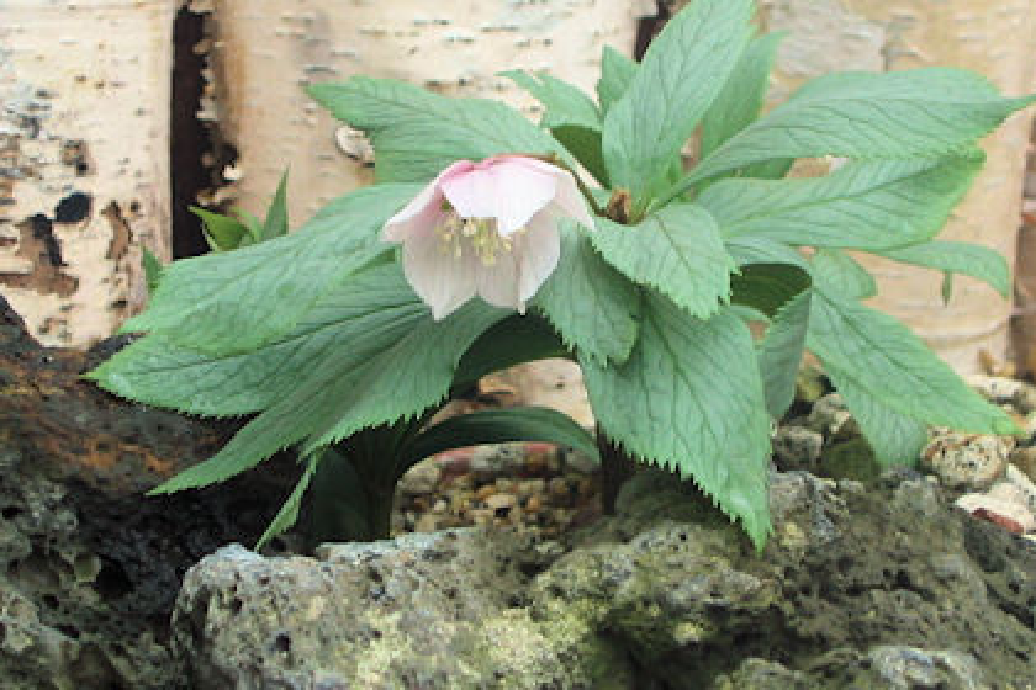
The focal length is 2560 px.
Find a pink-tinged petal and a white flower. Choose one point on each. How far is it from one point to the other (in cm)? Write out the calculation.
Pink-tinged petal: pixel (501, 190), depth ≈ 77.6 cm
White flower: pixel (487, 232), depth ≈ 80.3 cm
Difference across the image ≈ 1.4 cm
Depth difference = 80.3 - 77.6 = 2.7 cm
Distance = sqrt(difference across the image^2 + depth difference^2) = sqrt(1.4^2 + 2.7^2) = 3.0 cm
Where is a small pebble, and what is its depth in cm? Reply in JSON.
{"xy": [968, 459], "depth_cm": 102.6}
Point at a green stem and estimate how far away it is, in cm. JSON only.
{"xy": [612, 471], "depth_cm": 90.4}
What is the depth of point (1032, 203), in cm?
133.2
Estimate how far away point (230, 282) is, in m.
0.824
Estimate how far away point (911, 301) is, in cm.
126.9
